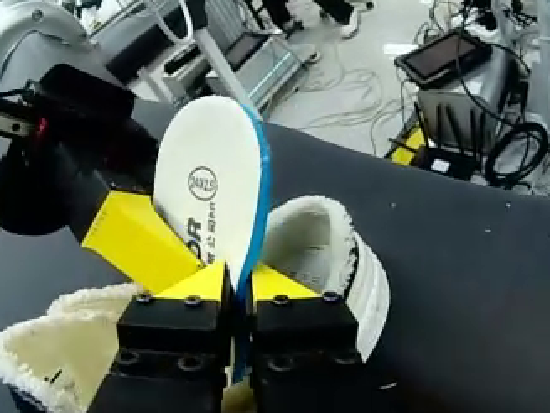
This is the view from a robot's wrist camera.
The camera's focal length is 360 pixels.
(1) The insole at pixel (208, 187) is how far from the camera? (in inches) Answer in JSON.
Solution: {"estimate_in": 5}
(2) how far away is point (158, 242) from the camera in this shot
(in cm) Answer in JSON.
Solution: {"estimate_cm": 11}
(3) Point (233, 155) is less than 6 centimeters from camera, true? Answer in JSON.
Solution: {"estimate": false}
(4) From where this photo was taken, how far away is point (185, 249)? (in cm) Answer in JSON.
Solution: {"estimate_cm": 12}
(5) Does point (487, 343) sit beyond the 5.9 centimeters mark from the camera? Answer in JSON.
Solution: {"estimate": true}
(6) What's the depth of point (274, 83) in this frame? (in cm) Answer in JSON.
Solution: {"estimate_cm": 173}
